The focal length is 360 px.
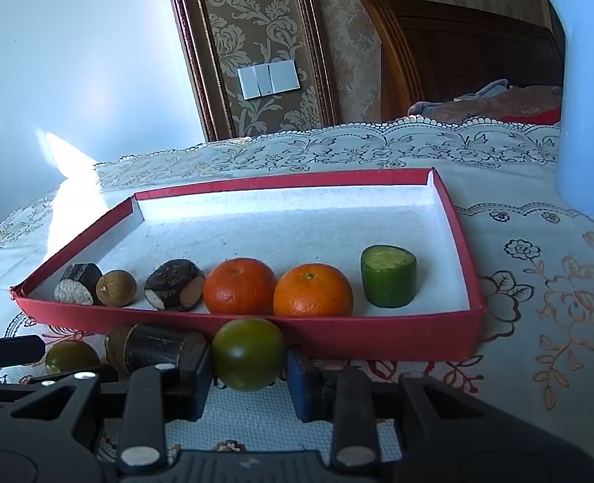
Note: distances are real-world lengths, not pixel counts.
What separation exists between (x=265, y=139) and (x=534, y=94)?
4.360 ft

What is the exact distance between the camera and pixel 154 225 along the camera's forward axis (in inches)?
14.53

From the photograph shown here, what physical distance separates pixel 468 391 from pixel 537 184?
288 millimetres

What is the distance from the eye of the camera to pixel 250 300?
19.7cm

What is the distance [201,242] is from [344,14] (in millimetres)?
1063

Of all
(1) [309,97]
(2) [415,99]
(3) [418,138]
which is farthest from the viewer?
(2) [415,99]

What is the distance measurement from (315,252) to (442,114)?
36.72 inches

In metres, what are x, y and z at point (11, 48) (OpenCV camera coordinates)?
(-0.695, -0.512, 0.621)

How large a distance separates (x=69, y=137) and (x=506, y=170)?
0.941 metres

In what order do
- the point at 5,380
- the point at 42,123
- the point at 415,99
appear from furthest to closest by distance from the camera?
the point at 415,99
the point at 42,123
the point at 5,380

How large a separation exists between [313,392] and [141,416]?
4.8 cm

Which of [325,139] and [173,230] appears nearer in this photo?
[173,230]

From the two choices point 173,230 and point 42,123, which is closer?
point 173,230

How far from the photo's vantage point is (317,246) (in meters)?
0.280

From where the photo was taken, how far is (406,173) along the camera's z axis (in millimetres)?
307

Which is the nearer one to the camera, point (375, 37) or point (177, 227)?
point (177, 227)

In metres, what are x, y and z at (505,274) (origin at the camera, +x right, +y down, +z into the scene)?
(0.139, 0.020, 0.215)

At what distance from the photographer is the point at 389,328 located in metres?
0.158

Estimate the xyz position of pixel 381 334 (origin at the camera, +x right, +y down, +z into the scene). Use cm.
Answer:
(3.9, 4.2, 16.1)

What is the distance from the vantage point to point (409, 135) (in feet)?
1.750

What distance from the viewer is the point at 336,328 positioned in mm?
163

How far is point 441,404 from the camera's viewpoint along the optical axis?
0.248 feet

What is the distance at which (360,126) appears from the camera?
0.579 metres
